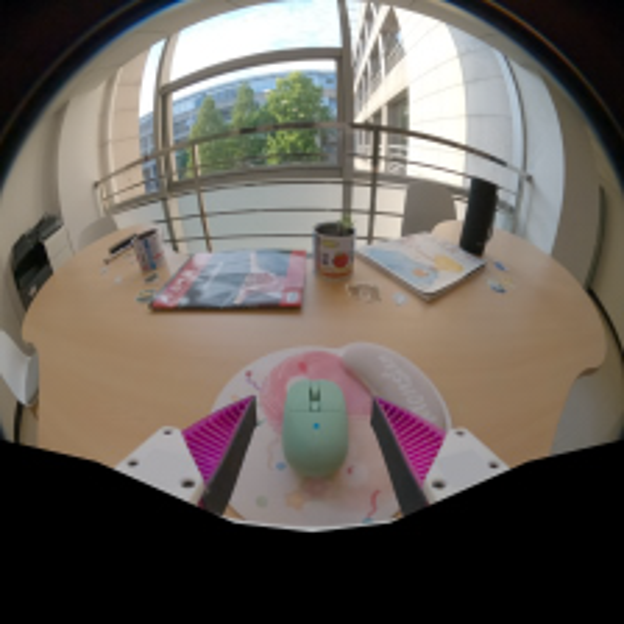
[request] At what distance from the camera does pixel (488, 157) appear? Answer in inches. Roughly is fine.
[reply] Approx. 45 in.
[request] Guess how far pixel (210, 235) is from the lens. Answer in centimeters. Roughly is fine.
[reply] Approx. 188 cm.
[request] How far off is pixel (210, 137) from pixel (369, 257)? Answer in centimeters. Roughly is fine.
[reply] Approx. 173 cm.
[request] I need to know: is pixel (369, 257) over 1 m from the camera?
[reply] No.
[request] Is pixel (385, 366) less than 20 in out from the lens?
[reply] Yes.
